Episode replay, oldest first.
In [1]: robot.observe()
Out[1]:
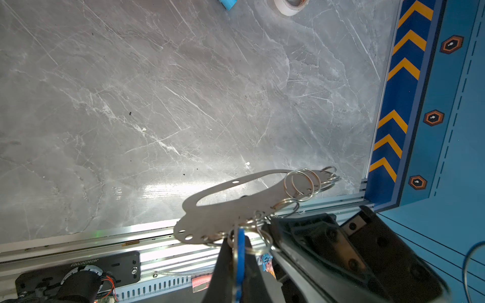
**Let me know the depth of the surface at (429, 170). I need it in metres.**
0.536 meters

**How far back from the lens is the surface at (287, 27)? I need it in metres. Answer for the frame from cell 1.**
0.415 meters

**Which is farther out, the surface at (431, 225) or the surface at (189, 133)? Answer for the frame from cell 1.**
the surface at (431, 225)

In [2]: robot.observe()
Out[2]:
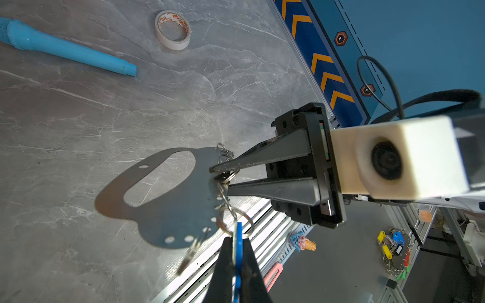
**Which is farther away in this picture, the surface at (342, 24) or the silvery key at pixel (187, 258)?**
the surface at (342, 24)

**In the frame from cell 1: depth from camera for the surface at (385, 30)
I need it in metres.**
0.535 meters

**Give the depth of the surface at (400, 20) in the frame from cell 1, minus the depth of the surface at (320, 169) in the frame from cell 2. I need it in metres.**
0.464 meters

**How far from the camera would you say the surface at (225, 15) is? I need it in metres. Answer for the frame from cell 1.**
0.360 meters

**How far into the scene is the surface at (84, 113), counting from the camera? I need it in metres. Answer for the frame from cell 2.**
0.374 meters

